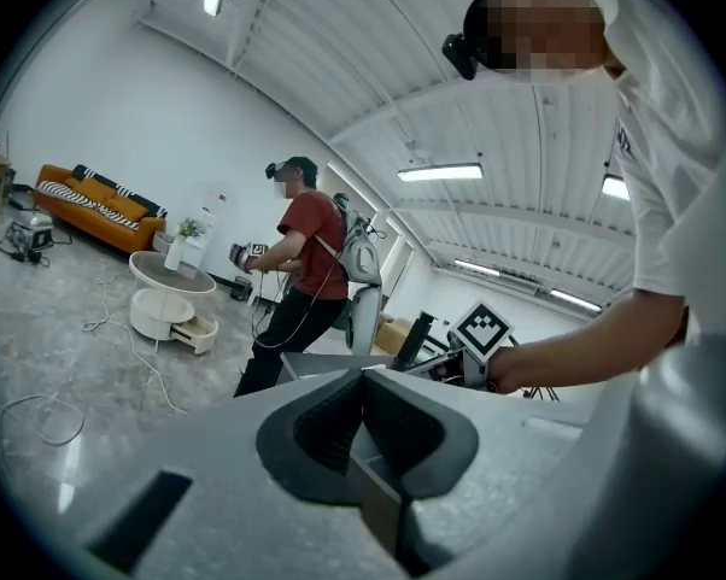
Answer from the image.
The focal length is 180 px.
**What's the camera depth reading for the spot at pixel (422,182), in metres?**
around 2.74 m

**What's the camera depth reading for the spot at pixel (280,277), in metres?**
around 2.48 m

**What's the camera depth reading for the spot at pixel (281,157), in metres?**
around 2.22 m

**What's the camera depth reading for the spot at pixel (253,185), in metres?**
around 2.15 m

